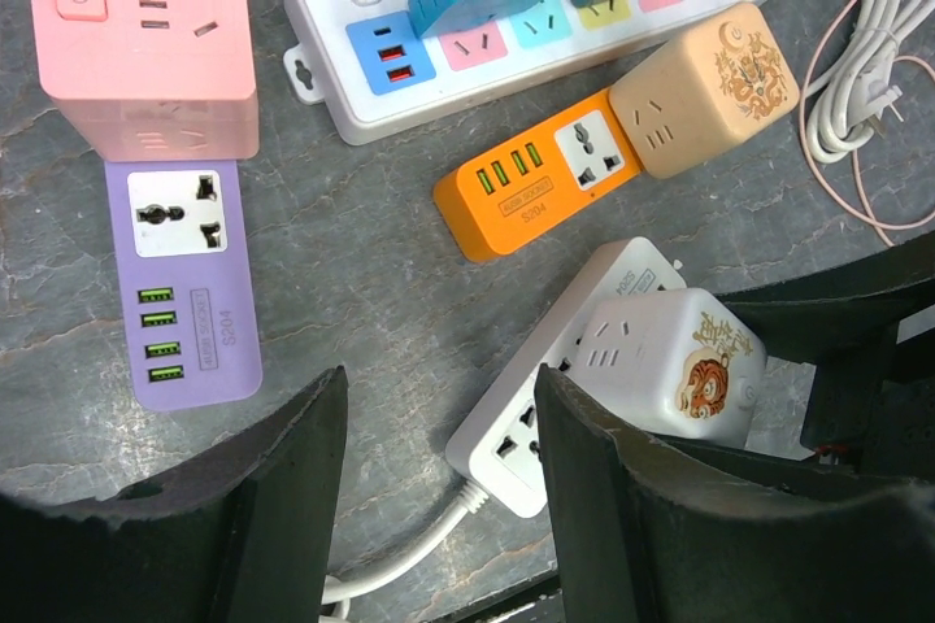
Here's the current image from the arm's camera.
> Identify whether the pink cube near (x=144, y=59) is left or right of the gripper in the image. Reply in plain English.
The lateral correction needed for the pink cube near (x=144, y=59) is to the left.
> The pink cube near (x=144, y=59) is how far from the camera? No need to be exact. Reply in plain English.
The distance from the camera to the pink cube near (x=144, y=59) is 167 millimeters.
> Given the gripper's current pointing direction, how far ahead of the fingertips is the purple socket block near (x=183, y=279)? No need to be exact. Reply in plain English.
Depth-wise, along the approach, the purple socket block near (x=183, y=279) lies in front of the fingers by 72 millimeters.
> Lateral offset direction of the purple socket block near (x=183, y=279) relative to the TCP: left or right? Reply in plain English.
To center on the purple socket block near (x=183, y=279), the arm must translate left.
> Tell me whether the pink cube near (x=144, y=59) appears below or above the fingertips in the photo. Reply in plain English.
The pink cube near (x=144, y=59) appears above the fingertips in the photo.
